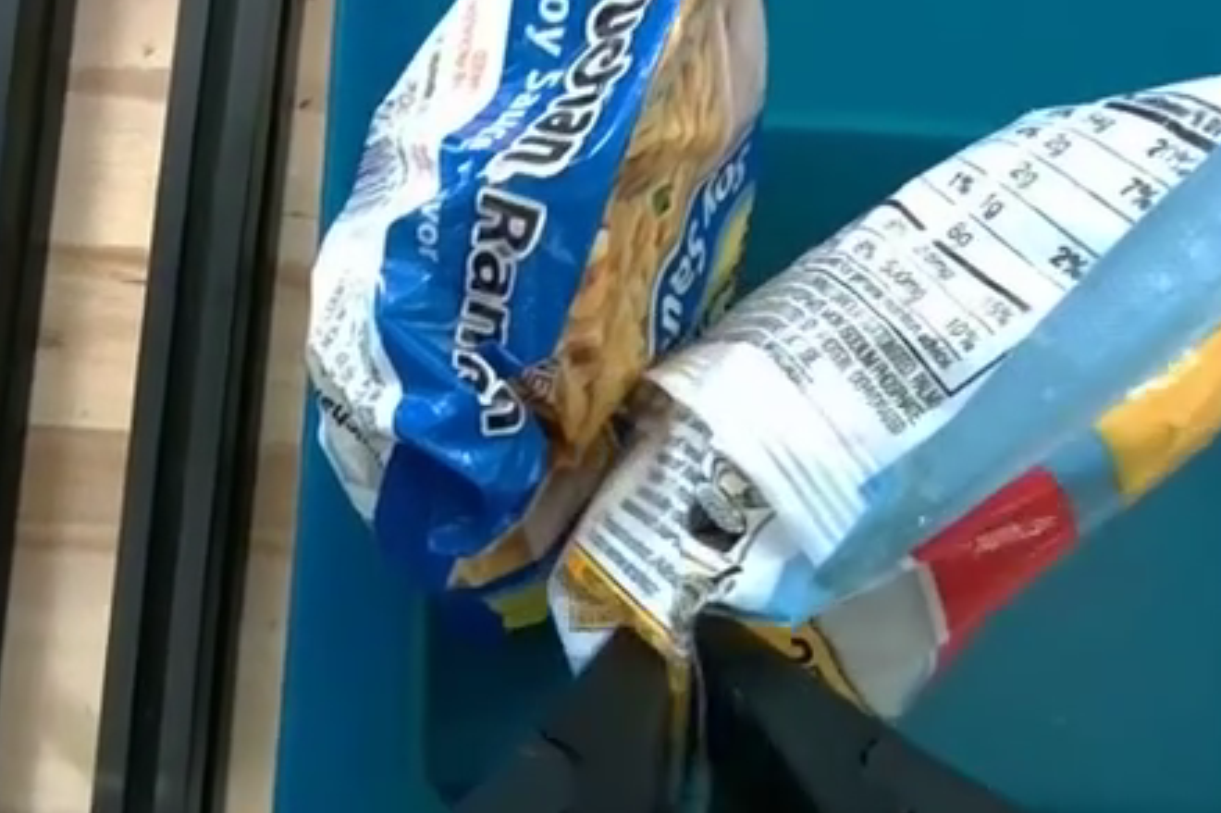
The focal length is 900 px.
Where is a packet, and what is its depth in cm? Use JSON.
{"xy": [944, 398], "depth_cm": 10.3}
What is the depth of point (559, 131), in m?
0.105
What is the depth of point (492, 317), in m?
0.107
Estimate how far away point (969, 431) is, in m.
0.103
